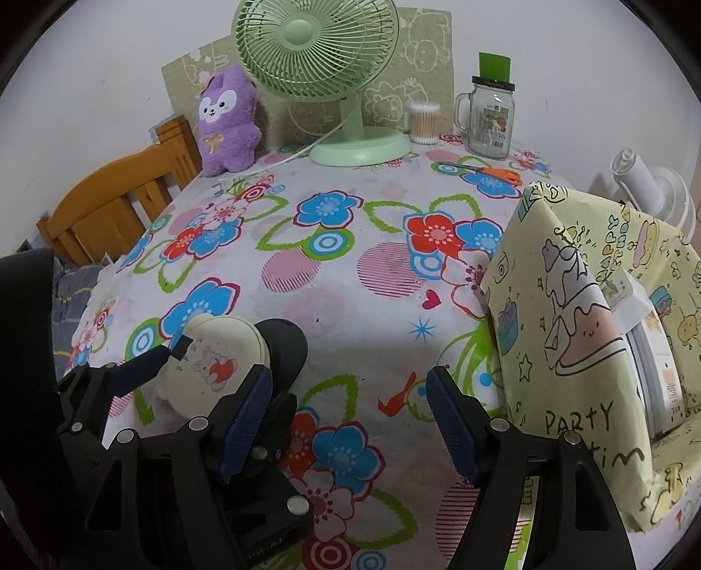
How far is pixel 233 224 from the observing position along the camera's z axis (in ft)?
0.99

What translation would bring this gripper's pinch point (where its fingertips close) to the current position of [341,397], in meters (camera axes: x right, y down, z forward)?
(-0.005, 0.022, 0.025)

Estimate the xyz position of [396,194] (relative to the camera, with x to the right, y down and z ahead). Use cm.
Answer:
(5.6, -12.2, 29.4)

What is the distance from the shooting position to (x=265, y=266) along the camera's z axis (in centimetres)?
23.8

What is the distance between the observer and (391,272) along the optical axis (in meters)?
0.21

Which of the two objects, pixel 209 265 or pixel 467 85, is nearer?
pixel 209 265

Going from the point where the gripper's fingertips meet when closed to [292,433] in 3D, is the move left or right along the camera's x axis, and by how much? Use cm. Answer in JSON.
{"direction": "left", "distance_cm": 3.4}

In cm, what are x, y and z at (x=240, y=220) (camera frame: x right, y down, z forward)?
(-13.2, -9.8, 30.3)

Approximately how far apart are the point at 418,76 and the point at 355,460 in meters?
0.58

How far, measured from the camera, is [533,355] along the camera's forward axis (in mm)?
101

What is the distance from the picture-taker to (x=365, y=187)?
31.2 centimetres

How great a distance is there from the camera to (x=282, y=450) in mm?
135

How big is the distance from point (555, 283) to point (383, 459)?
120 mm

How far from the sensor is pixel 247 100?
14.12 inches

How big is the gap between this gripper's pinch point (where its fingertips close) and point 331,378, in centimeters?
3.7

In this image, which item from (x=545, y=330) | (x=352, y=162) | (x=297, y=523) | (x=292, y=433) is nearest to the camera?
(x=297, y=523)

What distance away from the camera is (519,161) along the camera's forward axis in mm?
358

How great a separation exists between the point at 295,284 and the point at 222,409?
0.480ft

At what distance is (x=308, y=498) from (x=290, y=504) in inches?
2.37

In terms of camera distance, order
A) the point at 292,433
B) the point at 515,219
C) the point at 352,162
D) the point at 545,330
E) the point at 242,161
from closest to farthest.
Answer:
the point at 545,330
the point at 515,219
the point at 292,433
the point at 352,162
the point at 242,161

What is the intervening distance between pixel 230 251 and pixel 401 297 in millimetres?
184

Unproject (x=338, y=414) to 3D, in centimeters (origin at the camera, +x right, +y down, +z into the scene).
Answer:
(-0.6, 6.6, 14.7)

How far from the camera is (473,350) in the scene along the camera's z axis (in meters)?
0.16

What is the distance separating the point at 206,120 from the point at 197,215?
0.21 m

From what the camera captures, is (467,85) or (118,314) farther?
(467,85)

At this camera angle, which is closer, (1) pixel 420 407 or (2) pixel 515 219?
(2) pixel 515 219

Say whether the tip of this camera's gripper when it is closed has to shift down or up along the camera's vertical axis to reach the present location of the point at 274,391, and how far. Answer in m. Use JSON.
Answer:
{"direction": "down", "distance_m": 0.021}
